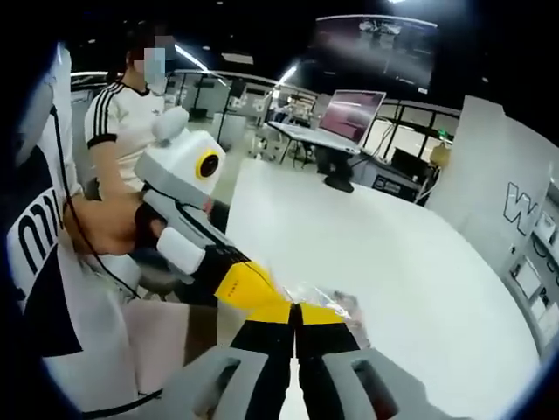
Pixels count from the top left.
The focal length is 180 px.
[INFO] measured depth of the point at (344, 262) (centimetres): 26.3
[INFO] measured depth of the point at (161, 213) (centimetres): 10.4
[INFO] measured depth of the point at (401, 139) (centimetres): 333.8
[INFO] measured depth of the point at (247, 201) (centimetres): 33.2
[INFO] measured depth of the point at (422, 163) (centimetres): 220.8
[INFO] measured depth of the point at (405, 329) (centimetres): 17.1
